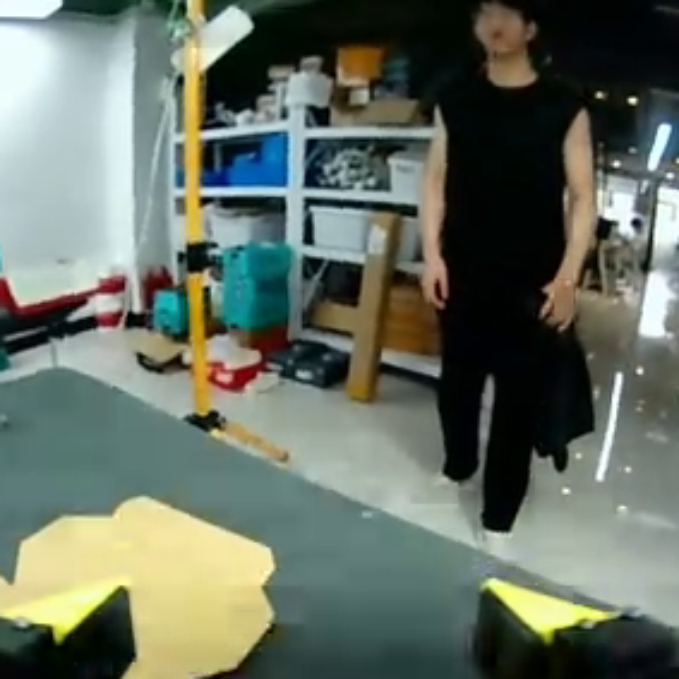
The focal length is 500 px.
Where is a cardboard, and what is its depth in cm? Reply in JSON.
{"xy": [387, 224], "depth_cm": 240.8}
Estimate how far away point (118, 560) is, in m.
0.441
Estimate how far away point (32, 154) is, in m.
2.764
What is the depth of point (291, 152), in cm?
269.7
